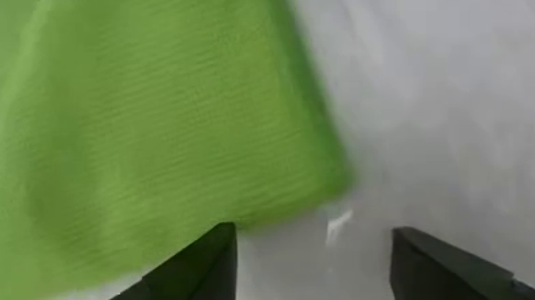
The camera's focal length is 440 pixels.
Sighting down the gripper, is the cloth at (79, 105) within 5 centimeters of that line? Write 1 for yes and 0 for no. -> 0
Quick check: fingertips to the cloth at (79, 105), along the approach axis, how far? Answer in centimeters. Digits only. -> 2.6
